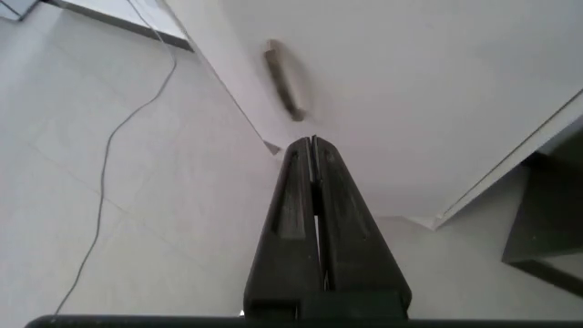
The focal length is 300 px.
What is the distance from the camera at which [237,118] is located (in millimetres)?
1038

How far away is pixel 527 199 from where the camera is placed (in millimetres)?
731

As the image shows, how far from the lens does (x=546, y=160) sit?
0.723 metres

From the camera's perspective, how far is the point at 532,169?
786mm

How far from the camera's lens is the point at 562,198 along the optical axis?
594 mm

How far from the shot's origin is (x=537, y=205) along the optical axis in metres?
0.670

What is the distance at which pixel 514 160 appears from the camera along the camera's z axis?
1.219ft

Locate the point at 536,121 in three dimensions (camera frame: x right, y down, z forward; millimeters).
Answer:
(252, -42, 298)

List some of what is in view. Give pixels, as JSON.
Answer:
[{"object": "handle", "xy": [284, 81]}]

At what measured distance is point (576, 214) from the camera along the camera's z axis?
533 mm

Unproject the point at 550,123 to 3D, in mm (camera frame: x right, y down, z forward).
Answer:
(260, -39, 291)
